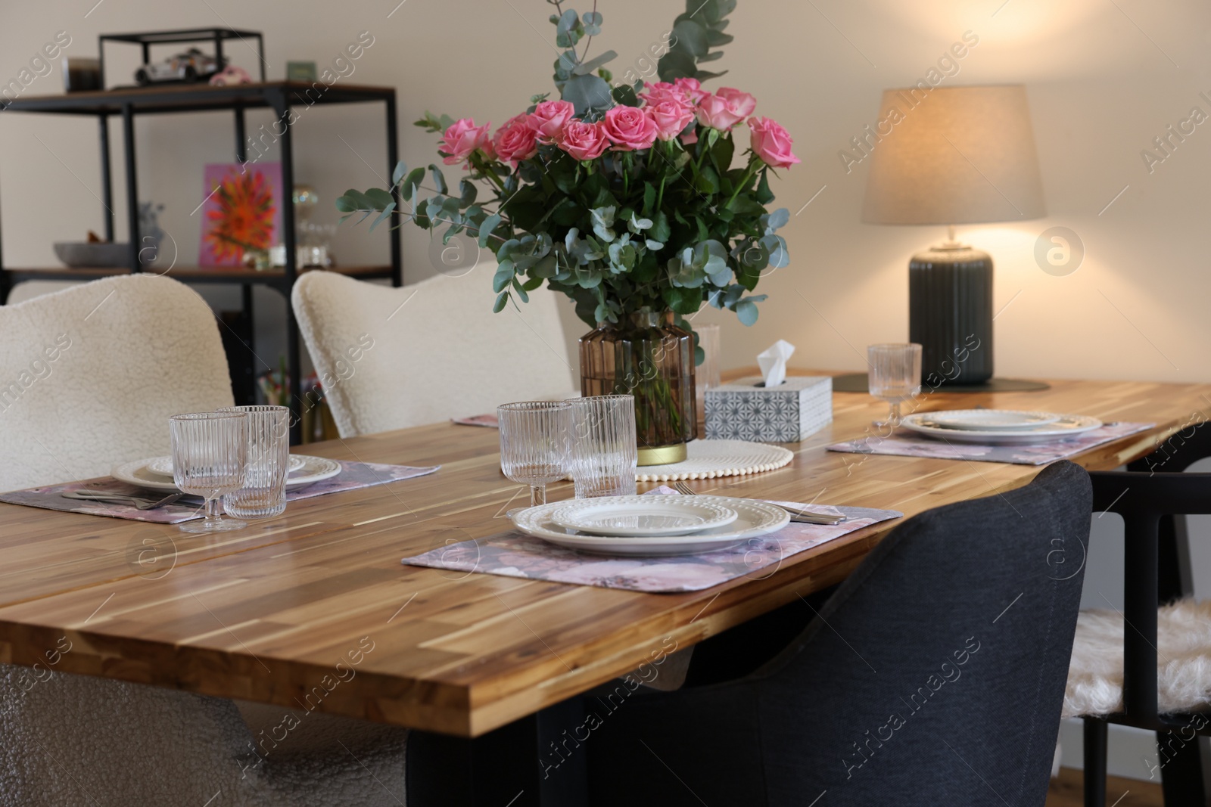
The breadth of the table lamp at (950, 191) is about 0.29 metres.
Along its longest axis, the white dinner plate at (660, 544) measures 0.25 metres.
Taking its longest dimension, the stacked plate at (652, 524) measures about 0.26 metres.
